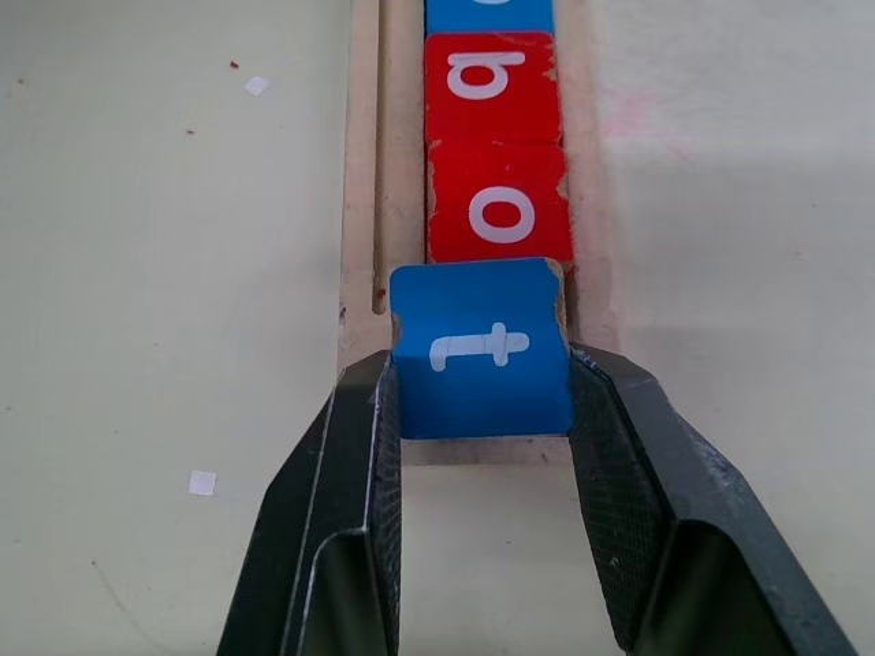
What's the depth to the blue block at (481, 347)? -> It's roughly 3.7 inches from the lens.
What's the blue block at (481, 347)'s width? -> Approximately 1.2 inches.
